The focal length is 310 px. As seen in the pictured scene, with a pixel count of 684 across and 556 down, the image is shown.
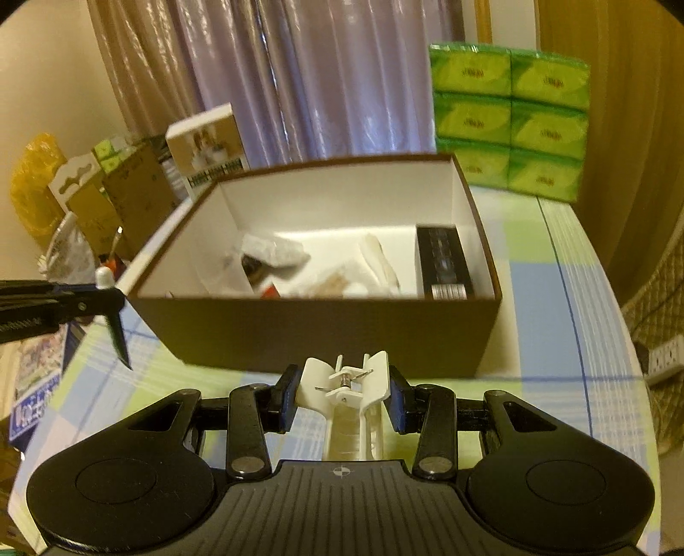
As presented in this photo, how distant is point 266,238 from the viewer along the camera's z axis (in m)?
0.420

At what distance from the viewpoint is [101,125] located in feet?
4.285

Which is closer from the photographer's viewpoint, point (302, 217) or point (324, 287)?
point (324, 287)

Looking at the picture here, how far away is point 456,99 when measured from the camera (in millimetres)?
421

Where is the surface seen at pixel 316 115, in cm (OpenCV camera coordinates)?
(-11.3, -83.2, 130.4)

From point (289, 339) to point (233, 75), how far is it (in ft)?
4.866

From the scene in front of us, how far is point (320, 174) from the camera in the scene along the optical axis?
0.411 meters

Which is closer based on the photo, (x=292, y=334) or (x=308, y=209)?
(x=292, y=334)

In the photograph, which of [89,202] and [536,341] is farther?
[89,202]

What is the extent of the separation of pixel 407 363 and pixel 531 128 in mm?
420

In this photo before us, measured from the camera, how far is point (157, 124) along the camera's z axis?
145.0cm

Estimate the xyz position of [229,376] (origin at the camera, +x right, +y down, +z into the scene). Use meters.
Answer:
(-0.127, 0.091, 0.339)

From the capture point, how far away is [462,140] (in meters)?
0.466

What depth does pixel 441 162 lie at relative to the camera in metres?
0.370

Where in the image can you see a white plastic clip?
[346,402]

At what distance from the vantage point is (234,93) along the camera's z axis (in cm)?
125.0

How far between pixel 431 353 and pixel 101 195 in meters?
1.218

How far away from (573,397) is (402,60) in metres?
1.329
